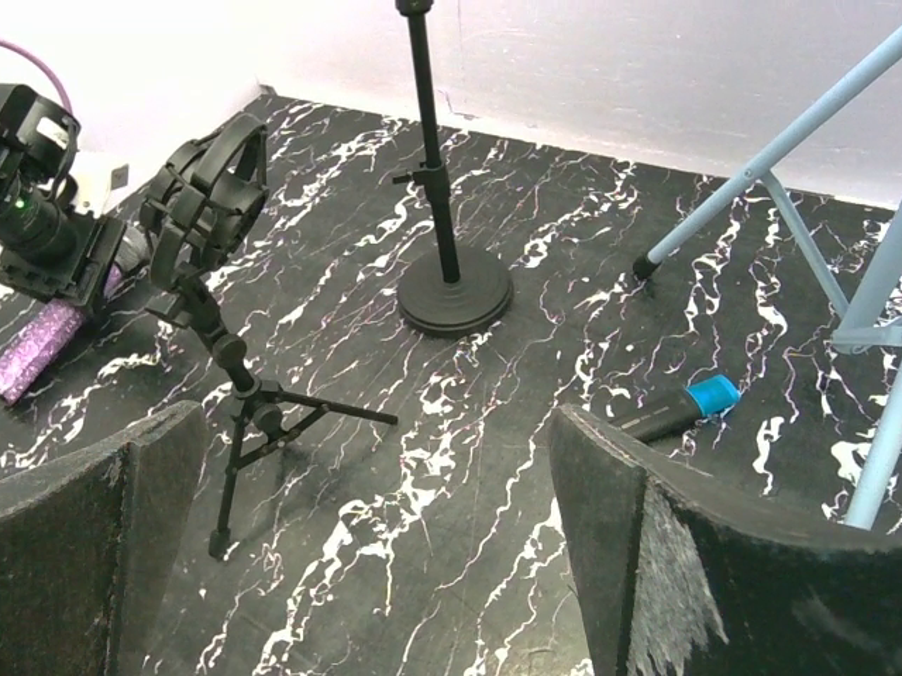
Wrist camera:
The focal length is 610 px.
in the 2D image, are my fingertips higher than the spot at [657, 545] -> yes
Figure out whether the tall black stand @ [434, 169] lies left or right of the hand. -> right
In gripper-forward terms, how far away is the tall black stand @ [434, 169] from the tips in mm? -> 332
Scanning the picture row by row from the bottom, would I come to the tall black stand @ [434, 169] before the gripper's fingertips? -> no
